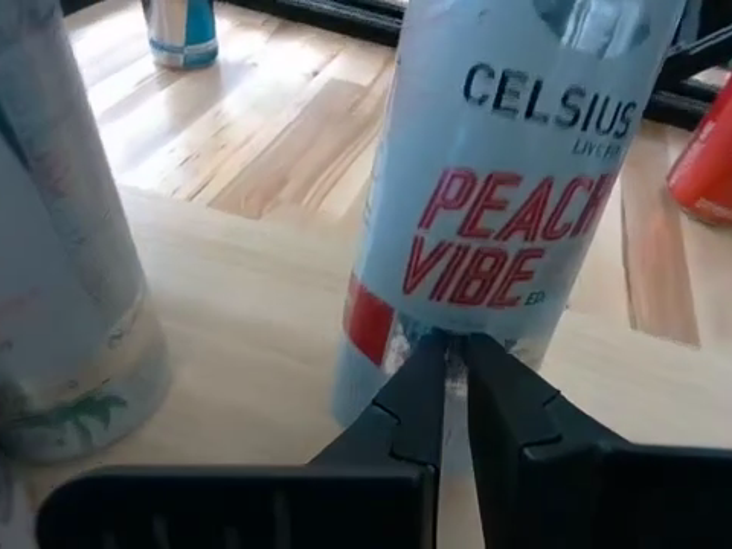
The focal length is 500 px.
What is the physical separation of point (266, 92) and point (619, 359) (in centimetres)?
33.5

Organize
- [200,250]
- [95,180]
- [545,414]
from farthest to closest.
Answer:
1. [200,250]
2. [95,180]
3. [545,414]

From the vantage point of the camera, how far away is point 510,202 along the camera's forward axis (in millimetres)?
97

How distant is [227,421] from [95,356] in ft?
0.164

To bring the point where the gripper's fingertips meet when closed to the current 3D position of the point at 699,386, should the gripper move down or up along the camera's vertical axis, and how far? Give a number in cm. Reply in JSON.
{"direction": "down", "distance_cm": 2.6}

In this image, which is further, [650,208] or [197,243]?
[650,208]

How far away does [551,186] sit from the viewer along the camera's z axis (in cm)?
9.6

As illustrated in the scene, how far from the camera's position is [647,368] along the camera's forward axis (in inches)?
7.79

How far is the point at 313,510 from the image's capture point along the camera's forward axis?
0.036m

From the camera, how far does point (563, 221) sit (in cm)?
10.1

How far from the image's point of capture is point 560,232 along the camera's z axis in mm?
102

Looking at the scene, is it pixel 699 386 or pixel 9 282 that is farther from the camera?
pixel 699 386

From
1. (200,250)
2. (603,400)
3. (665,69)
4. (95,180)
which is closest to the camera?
(95,180)

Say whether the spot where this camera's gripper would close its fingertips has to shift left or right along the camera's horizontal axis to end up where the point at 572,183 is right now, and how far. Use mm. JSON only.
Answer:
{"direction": "right", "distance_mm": 24}

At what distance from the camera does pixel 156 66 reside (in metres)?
0.416

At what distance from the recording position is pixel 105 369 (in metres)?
0.142

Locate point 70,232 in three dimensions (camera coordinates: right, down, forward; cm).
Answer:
(-6.4, -0.9, 11.1)

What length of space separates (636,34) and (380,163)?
5.5 centimetres

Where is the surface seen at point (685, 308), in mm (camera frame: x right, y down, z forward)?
(191, 20, 281)

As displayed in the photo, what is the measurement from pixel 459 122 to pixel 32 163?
8.0 centimetres

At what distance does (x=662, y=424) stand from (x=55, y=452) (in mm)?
207

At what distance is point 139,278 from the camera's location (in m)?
0.146

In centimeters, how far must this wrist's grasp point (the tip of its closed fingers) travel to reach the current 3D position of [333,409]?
7.7

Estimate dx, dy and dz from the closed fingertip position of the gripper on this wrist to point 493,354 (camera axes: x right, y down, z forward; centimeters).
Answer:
(0.7, -0.5, -1.6)

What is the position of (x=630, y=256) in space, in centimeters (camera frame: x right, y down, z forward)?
(17.2, -1.1, 31.0)

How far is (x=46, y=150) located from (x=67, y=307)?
4.0 cm

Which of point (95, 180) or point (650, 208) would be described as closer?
point (95, 180)
